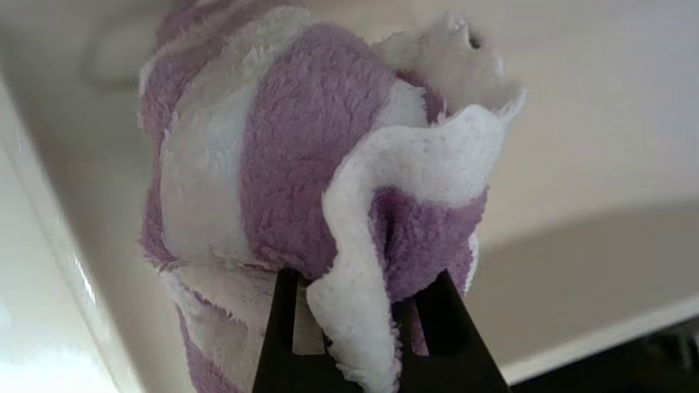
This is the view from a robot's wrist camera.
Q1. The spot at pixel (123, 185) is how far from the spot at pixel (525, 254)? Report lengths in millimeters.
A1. 334 mm

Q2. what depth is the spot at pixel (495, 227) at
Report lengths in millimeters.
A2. 463 mm

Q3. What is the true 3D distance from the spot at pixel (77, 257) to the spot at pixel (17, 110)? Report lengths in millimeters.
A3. 87 mm

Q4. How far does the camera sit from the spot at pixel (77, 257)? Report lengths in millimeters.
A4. 274 mm

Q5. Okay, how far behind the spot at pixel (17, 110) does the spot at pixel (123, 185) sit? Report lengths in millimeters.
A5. 80 mm

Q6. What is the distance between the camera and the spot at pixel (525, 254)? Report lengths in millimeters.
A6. 452 mm

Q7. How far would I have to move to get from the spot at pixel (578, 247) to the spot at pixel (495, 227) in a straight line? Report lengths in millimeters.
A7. 70 mm

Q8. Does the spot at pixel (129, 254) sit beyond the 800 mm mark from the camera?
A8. no

